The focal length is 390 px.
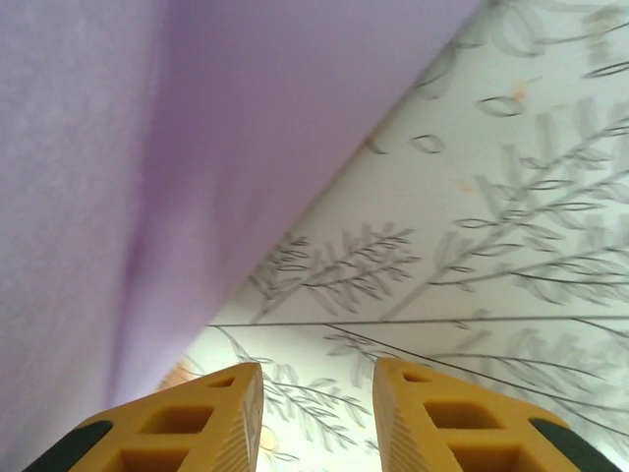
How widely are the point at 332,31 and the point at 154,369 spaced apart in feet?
0.40

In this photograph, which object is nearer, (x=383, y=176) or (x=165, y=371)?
(x=383, y=176)

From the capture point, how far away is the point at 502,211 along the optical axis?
0.267ft

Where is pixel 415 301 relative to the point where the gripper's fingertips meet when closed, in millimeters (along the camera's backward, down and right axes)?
(0, -19, 24)

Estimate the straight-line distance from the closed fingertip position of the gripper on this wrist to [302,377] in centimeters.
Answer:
2.1

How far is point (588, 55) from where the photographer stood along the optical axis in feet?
0.23

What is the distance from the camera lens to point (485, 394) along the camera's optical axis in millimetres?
71

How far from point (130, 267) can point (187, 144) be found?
0.04 metres

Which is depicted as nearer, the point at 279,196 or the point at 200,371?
the point at 279,196

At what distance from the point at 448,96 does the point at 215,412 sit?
77 millimetres

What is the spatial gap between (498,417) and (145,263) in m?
0.10

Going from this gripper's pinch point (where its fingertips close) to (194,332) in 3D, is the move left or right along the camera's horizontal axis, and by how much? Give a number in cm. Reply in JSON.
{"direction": "left", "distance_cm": 4.0}

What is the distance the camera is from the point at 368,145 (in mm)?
90

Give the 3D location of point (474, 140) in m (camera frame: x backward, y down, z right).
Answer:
(-0.081, -0.020, 0.034)

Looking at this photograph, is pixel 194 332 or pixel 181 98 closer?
pixel 181 98

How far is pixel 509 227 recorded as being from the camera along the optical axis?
0.268ft

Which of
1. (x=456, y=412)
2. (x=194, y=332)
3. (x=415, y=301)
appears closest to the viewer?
(x=456, y=412)

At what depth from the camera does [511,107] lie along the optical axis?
0.08m

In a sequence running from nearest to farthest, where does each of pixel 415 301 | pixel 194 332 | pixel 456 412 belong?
pixel 456 412 → pixel 415 301 → pixel 194 332

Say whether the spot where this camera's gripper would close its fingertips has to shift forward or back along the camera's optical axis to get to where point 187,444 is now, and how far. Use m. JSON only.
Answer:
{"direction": "back", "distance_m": 0.035}

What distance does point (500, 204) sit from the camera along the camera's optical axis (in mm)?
81

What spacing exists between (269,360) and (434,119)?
0.08 meters

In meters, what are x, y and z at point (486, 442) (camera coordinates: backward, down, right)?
(-0.058, 0.031, 0.027)

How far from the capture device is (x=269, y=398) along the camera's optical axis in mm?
120

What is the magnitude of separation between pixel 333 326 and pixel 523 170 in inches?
2.34

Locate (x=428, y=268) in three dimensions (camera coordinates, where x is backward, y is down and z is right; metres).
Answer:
(-0.091, 0.008, 0.028)

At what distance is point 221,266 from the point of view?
0.12 meters
